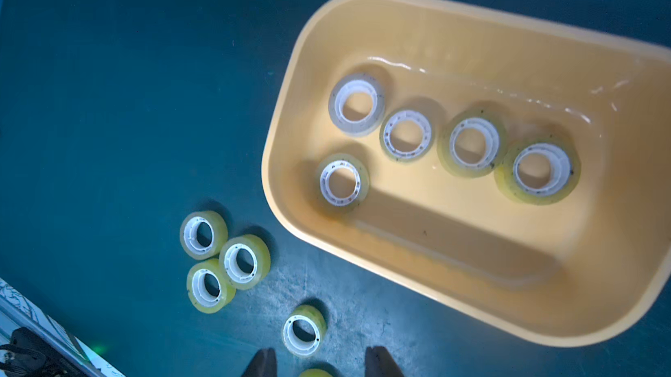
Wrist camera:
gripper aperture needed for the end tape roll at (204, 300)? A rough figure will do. approx. 0.05 meters
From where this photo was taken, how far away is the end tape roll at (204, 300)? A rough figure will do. approx. 0.28 meters
